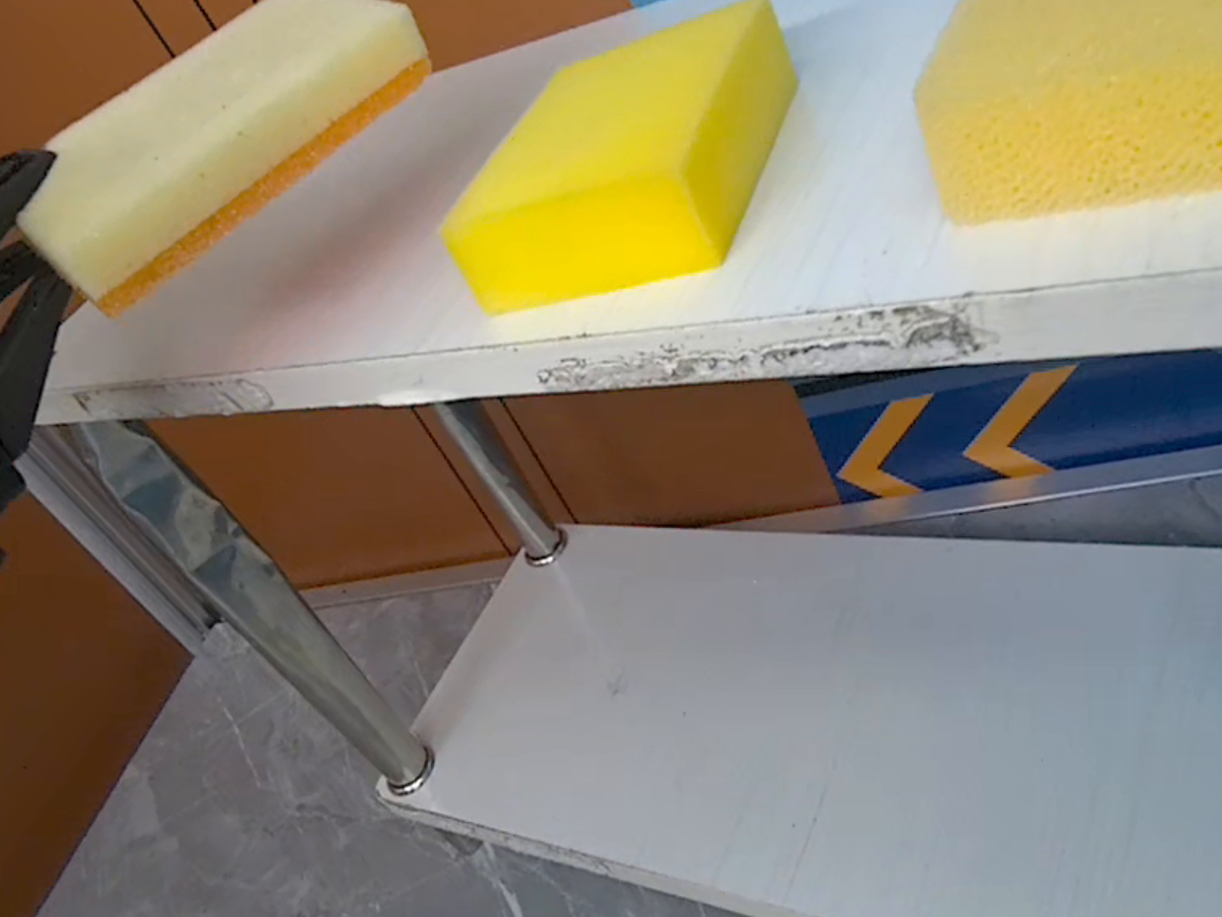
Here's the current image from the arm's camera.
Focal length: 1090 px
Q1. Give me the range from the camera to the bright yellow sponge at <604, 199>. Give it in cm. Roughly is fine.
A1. 25 centimeters

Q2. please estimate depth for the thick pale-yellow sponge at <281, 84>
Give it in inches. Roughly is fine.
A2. 13 inches

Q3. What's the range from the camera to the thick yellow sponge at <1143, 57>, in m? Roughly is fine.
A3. 0.19 meters

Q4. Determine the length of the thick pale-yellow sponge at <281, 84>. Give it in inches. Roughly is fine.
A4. 5 inches

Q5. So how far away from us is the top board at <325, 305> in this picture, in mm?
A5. 353 millimeters

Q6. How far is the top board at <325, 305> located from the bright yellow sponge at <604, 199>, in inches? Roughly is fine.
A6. 5 inches

